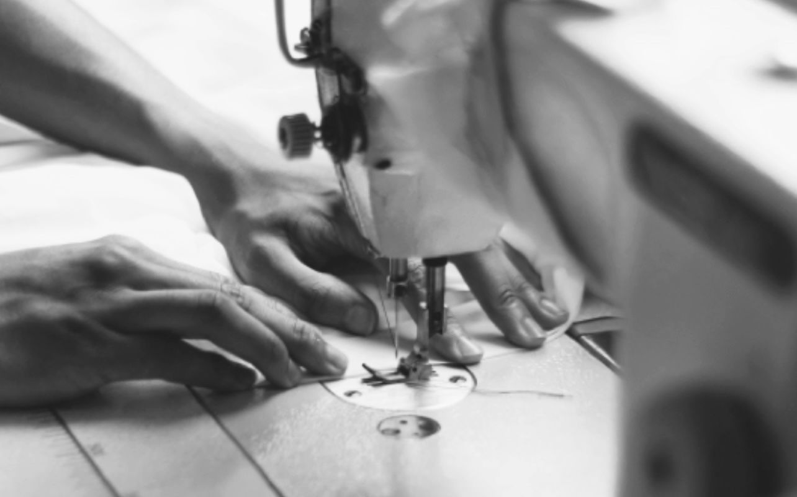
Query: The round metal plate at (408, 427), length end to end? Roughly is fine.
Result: Around 1 inch.
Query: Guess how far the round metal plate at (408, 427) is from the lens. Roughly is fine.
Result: Around 32 inches.
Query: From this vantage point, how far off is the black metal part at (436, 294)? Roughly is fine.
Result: Around 32 inches.
